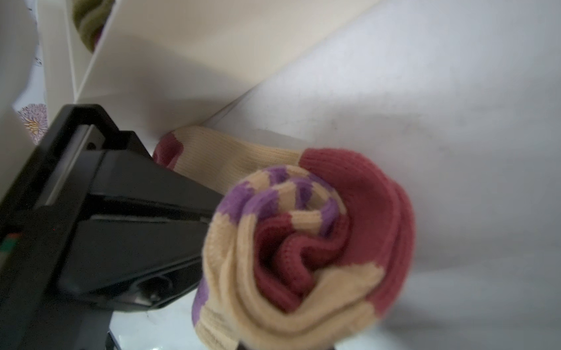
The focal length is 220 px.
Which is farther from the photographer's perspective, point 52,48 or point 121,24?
point 52,48

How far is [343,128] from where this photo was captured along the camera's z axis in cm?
9.2

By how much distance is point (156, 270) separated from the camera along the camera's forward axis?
0.248 feet

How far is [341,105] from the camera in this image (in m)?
0.09

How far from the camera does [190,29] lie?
77 millimetres

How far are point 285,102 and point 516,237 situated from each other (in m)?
0.10

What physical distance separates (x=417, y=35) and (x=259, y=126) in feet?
0.26

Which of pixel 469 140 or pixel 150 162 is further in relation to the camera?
pixel 150 162

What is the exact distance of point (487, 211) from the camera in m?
0.07

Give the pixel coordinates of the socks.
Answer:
(317, 256)

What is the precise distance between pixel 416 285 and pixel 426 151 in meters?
0.05

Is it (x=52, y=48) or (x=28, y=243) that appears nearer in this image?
(x=28, y=243)

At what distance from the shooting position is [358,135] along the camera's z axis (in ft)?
0.29

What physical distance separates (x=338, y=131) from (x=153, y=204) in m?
0.08

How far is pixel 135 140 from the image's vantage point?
116mm

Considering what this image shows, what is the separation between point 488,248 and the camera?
0.07 metres

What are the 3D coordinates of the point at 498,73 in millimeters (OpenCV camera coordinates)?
(63, -28, 63)

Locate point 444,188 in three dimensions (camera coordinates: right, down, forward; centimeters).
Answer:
(5.5, 0.4, 7.4)
